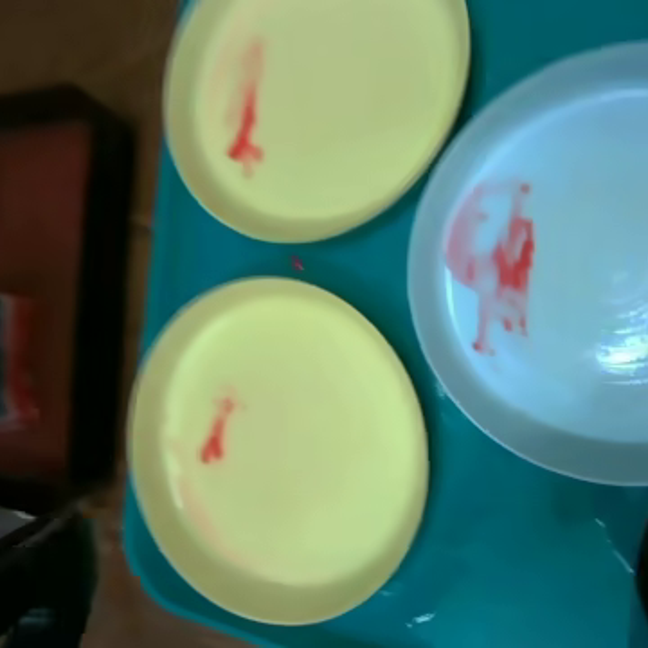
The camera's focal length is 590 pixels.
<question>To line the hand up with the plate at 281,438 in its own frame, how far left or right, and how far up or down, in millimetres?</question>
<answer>left by 49, down by 125</answer>
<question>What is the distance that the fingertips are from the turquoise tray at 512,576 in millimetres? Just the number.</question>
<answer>217</answer>
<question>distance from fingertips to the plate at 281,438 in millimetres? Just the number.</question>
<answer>241</answer>
